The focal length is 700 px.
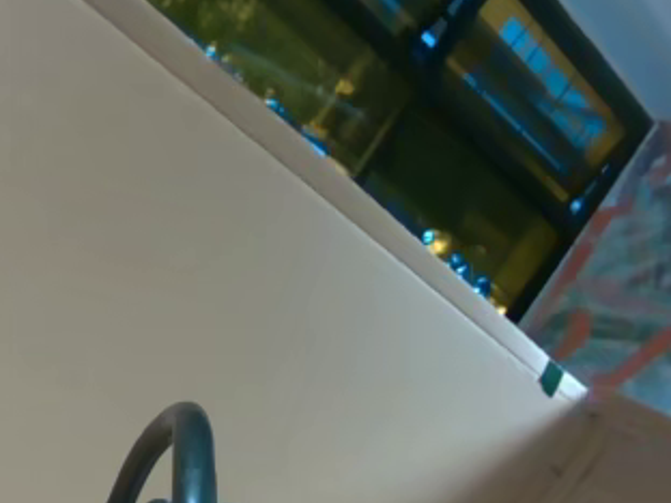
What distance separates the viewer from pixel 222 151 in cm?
65.5

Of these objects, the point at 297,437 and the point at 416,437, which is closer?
the point at 297,437

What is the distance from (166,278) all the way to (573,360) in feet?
7.889

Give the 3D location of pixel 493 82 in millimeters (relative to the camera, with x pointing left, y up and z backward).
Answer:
(-589, 647, -2889)

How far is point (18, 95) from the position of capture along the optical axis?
0.534 metres

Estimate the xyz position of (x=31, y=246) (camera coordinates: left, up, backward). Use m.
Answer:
(0.263, 0.006, -0.570)

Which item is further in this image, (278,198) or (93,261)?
(278,198)

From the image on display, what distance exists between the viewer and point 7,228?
554 mm

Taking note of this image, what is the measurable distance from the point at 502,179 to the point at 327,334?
2366mm

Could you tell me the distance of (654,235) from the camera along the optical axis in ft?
9.433

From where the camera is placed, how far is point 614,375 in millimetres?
2672

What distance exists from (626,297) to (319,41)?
4.805 feet

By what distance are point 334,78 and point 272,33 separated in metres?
0.287

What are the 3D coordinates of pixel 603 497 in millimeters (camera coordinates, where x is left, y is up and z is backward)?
(-368, -347, -1043)

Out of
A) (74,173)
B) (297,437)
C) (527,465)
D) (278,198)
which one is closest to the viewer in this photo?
(74,173)

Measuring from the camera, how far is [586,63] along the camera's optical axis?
3.008 m

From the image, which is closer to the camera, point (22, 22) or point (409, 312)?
point (22, 22)

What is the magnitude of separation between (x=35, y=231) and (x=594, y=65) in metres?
2.830

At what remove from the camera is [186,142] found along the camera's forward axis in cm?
63.1

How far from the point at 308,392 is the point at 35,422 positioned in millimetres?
309

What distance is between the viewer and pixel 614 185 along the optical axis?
3.134 meters

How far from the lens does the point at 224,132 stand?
65.1cm

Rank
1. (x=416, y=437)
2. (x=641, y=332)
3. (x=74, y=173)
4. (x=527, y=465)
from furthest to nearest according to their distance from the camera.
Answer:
(x=641, y=332)
(x=527, y=465)
(x=416, y=437)
(x=74, y=173)
